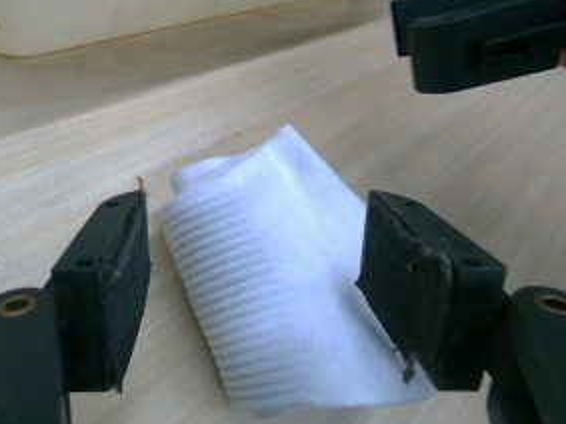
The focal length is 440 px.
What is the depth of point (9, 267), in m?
0.140
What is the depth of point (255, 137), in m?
0.210
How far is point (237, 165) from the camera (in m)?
0.153
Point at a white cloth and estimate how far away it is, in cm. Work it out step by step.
Position in the image: (265, 217)
Edges: (240, 155), (337, 407)
Size in pixels = √((337 − 240)² + (407 − 155)²) = 270 px
Real size ≈ 8.5 cm
Depth = focal length × real size / size in pixels = 440 × 8.5 / 270 = 13.9 cm
